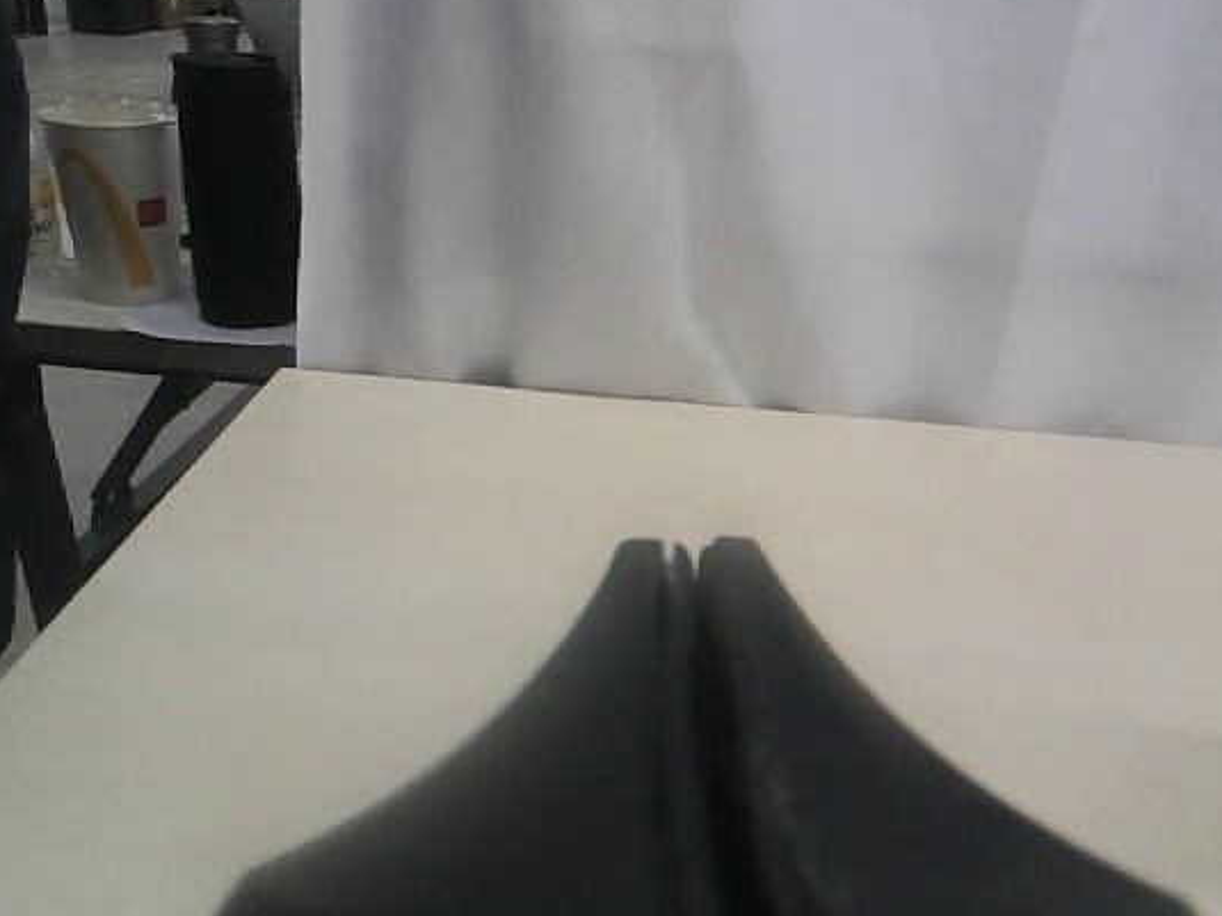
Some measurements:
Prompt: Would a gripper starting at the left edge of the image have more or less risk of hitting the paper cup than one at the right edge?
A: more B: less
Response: A: more

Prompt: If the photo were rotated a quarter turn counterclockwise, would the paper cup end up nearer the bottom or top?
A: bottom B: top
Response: A: bottom

